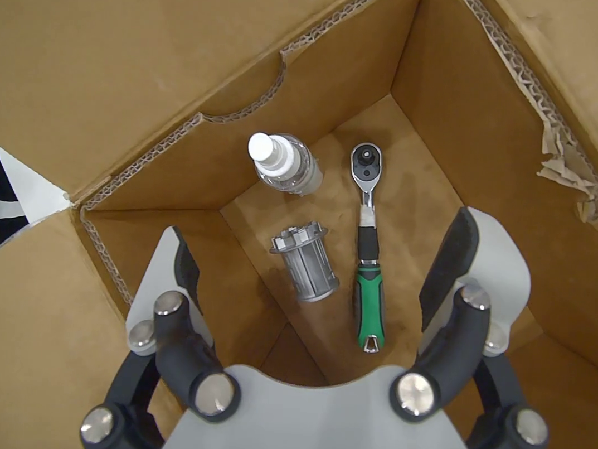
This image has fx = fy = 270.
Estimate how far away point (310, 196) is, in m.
0.28
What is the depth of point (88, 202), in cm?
14.4
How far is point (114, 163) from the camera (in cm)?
13.5
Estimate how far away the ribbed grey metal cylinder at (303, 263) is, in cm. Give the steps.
Actual size: about 6.7 cm
Opposite edges: (295, 227), (313, 301)
Size in pixels = sqrt((313 - 295)^2 + (301 - 227)^2) = 76 px
Depth = focal length * actual size / size in pixels = 270 * 6.7 / 76 = 23.8 cm
